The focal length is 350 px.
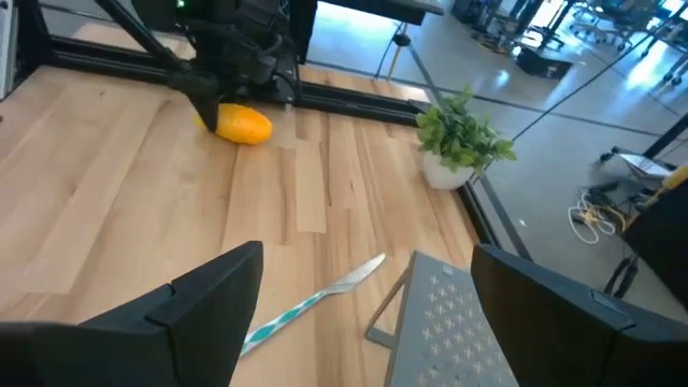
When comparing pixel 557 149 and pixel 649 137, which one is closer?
pixel 557 149

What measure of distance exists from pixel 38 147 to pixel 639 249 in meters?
2.690

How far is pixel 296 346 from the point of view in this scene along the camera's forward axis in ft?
1.203

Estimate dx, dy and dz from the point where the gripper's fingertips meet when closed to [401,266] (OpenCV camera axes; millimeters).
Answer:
(72, 78, 370)

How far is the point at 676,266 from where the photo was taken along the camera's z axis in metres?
1.855

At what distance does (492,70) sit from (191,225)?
393.5 cm

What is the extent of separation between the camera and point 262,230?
1.506 ft

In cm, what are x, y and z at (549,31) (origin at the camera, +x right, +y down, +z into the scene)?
(248.3, -194.7, 410.1)

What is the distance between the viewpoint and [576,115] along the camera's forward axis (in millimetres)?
3367

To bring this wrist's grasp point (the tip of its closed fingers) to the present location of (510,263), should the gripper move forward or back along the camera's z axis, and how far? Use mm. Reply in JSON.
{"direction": "back", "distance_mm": 22}

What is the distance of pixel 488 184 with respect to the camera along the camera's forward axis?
220.0cm

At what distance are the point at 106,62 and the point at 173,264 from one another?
17.08 inches

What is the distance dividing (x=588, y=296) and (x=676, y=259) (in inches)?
99.29

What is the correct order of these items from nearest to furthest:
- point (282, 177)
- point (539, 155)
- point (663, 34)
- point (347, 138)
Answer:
1. point (282, 177)
2. point (347, 138)
3. point (539, 155)
4. point (663, 34)

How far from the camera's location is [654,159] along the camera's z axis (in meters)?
2.657

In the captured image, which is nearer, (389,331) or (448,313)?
(448,313)

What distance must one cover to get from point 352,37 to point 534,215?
2232 mm

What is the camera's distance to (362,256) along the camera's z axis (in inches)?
18.64

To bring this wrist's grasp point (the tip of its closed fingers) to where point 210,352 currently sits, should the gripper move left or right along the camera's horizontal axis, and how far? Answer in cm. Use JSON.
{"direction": "left", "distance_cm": 3.8}

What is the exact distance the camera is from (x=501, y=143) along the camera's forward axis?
0.525 metres

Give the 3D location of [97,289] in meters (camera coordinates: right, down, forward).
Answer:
(-0.250, 0.097, 0.355)

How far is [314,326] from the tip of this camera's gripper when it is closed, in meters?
0.309

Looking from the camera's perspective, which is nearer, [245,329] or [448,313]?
[245,329]

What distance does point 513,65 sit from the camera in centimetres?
395.9

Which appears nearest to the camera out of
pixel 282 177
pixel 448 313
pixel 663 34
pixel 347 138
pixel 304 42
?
pixel 448 313

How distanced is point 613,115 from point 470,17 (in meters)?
2.038

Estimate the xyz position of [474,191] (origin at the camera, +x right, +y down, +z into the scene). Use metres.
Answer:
(0.235, -0.006, 0.613)
